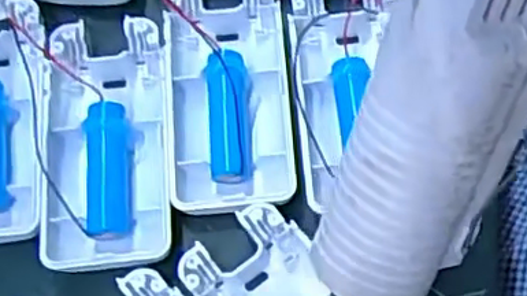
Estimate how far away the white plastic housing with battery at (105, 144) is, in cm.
28.4
